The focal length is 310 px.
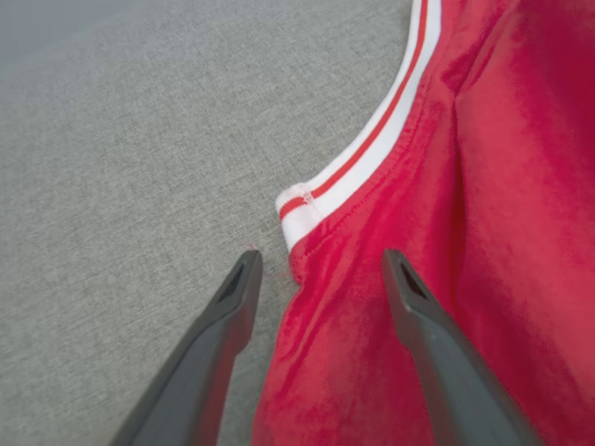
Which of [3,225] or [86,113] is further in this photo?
[86,113]

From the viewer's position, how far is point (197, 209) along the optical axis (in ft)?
0.435

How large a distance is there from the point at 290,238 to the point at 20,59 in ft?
0.802

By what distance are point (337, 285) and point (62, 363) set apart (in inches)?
4.09

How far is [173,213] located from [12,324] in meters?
0.075

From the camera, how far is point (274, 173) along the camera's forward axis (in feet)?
0.437

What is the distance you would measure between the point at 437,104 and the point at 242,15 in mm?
138

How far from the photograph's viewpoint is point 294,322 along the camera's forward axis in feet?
0.336

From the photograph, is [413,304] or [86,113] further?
[86,113]

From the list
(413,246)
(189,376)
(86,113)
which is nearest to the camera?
(189,376)

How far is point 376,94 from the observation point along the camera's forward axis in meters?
0.142

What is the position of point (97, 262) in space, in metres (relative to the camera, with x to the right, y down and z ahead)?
(-0.080, 0.016, 0.131)

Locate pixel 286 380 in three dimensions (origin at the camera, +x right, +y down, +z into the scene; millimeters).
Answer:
(-3, 49, 97)

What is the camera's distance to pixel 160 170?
14.4cm

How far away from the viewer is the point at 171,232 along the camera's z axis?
5.13 inches

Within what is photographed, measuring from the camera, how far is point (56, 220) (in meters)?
0.143

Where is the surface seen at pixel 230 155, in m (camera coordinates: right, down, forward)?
(-0.030, -0.030, 0.141)

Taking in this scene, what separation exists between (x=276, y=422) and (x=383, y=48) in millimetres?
170

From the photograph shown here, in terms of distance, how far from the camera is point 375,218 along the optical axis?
0.109 metres

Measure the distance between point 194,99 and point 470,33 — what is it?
135mm

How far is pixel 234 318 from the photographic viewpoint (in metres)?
0.080

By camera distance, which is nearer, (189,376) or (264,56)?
(189,376)

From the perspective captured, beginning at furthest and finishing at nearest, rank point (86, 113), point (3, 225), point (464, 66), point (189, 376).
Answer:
point (86, 113)
point (3, 225)
point (464, 66)
point (189, 376)
